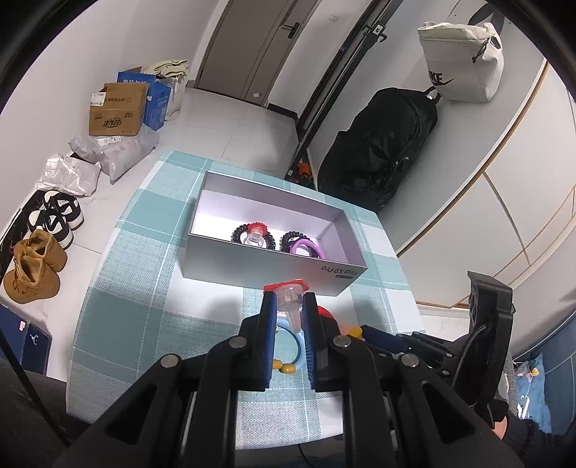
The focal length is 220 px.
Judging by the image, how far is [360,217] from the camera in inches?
16.68

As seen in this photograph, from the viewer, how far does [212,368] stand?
62 mm

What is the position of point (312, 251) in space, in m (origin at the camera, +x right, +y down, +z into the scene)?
(0.033, 0.008, 0.288)

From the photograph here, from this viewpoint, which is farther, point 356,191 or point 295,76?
point 295,76

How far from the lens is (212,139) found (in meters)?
1.218

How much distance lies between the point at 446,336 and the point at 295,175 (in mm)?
1322

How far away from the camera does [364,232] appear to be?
395mm

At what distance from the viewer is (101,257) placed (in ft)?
0.522

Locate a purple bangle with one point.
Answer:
(306, 248)

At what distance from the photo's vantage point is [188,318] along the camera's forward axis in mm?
173

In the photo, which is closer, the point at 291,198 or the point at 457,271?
the point at 291,198

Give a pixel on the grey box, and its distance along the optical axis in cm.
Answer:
[266,266], 19.6 cm

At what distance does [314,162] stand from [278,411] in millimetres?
1325

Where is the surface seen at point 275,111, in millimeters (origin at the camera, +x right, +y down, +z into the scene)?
(-134, -1485, 2125)

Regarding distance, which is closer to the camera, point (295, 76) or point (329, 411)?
point (329, 411)

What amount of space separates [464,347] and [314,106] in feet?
7.088

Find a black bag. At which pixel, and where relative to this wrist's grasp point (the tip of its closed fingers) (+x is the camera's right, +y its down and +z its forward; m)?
(378, 151), offset (0.230, -0.273, 0.362)

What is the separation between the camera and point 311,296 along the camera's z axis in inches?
4.47

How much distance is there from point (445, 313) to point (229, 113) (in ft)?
7.160

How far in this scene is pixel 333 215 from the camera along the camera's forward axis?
0.947 ft
